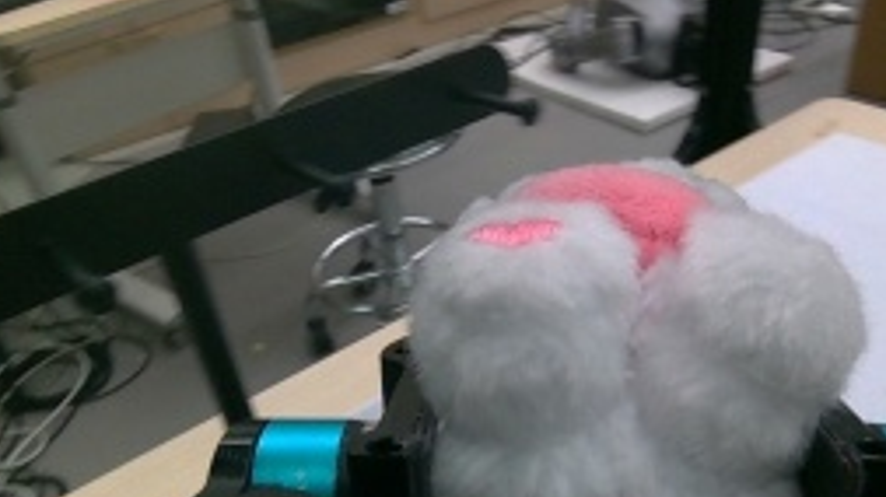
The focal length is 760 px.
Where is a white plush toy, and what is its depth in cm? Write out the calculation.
Location: (642, 334)
Edge pixels: (417, 363), (796, 465)
Size in the image = √((796 − 417)² + (465 − 363)²) = 392 px
Physical size ≈ 3.9 cm
Depth = focal length × physical size ÷ size in the image = 760 × 3.9 ÷ 392 = 7.6 cm
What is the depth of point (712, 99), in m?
1.427
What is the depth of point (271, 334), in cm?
153.0
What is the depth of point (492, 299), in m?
0.070
